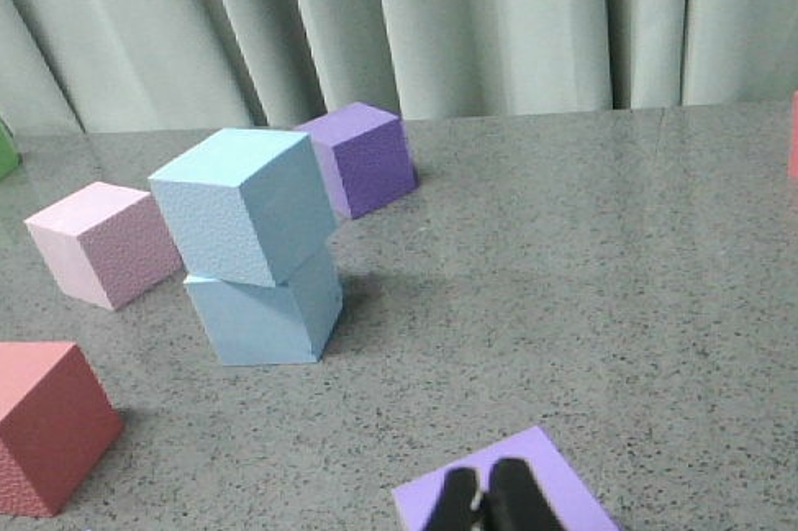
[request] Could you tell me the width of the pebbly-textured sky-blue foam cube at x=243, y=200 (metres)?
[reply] 0.084 m
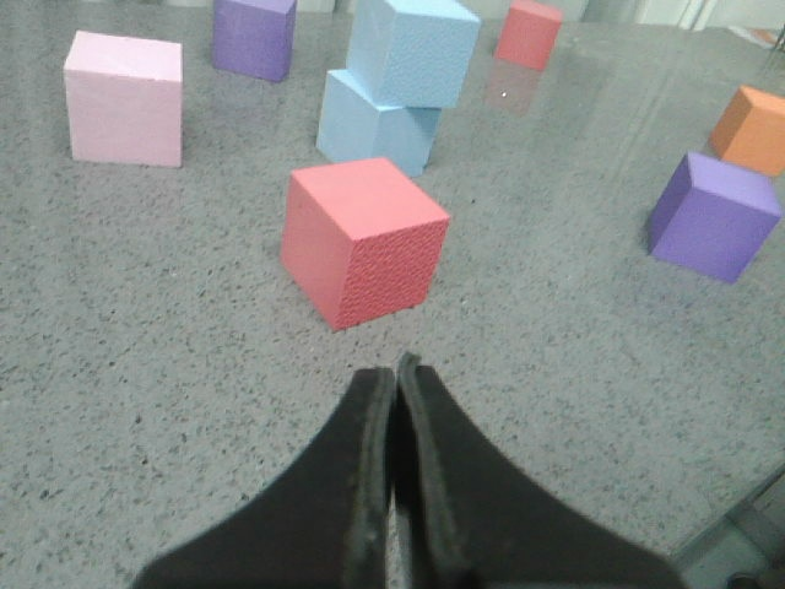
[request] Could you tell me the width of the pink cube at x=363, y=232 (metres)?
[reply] 0.092 m
